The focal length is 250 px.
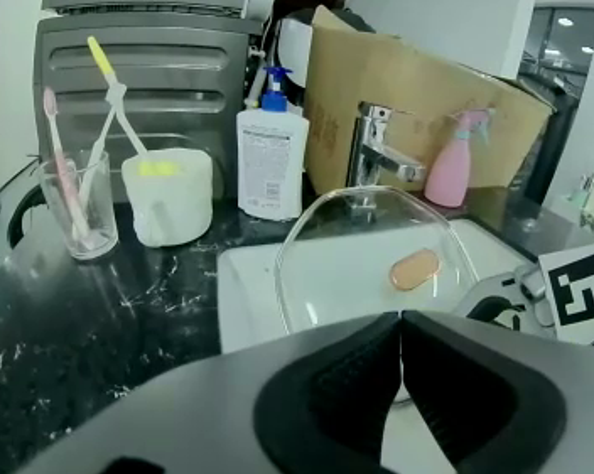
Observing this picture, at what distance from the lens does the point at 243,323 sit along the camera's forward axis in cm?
28.6

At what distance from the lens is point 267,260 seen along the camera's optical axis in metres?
0.353

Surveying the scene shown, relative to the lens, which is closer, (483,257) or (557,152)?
(483,257)

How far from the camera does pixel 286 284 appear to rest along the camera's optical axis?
0.323m

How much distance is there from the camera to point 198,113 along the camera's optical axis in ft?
1.828

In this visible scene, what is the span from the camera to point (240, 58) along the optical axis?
0.501 meters

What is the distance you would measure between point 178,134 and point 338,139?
14.54 inches

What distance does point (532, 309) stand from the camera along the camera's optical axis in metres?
0.177

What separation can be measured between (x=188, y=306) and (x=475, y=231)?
45.1cm

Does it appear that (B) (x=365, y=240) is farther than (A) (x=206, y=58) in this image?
No

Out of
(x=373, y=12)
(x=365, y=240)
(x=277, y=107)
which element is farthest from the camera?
(x=373, y=12)

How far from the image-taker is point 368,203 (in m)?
0.412

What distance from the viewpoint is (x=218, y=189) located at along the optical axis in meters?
0.676

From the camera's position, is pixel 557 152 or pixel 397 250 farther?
pixel 557 152

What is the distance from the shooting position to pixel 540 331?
0.547ft

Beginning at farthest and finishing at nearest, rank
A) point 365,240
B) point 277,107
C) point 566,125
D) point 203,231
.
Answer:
point 566,125
point 365,240
point 203,231
point 277,107

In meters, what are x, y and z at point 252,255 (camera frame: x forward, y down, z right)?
(0.348, 0.024, -0.058)

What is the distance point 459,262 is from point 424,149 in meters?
0.229

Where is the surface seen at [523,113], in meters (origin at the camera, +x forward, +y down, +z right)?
(0.391, -0.285, 0.518)

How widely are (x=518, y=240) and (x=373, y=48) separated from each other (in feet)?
1.454

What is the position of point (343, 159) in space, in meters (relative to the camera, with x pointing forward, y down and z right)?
(0.515, -0.162, 0.091)

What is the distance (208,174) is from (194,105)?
346mm

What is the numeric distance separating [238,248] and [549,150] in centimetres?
173.8
